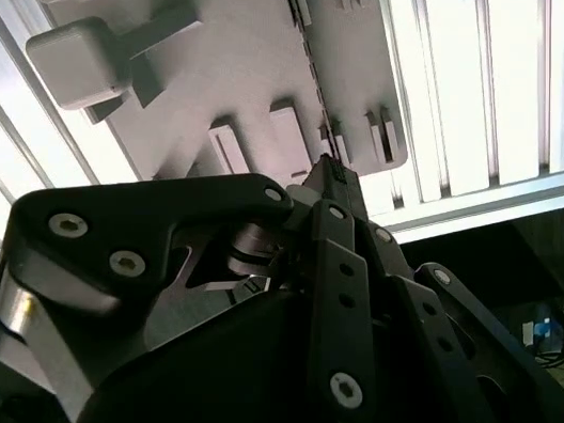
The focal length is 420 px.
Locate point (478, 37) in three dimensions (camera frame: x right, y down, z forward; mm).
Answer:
(134, -118, 280)

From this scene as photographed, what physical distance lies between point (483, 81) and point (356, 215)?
0.224 metres

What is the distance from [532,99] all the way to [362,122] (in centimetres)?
12.5

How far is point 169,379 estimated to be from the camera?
62 mm

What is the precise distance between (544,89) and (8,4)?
377 mm

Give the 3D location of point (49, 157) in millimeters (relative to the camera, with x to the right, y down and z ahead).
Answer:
(-188, -44, 349)

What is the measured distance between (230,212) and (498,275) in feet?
3.763

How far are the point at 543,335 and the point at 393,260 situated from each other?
1189mm

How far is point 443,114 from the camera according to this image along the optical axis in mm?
310

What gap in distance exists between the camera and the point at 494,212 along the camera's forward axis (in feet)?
1.149

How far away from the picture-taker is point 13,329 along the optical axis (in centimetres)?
8.2

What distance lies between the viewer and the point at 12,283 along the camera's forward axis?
0.252 ft

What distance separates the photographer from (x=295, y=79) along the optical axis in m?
0.298

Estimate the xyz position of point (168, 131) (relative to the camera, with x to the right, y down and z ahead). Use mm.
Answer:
(-86, -60, 325)

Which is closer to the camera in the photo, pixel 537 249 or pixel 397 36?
pixel 397 36

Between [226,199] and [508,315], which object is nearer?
[226,199]

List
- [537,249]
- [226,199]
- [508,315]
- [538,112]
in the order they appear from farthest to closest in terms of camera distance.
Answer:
[537,249]
[508,315]
[538,112]
[226,199]

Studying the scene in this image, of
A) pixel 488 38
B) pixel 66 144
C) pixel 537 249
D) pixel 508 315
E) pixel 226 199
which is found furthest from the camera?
pixel 537 249

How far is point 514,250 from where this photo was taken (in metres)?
1.118

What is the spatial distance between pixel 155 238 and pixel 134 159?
278 millimetres

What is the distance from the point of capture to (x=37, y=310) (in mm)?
74

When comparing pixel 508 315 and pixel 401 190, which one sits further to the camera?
pixel 508 315

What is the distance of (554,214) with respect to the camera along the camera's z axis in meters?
1.229
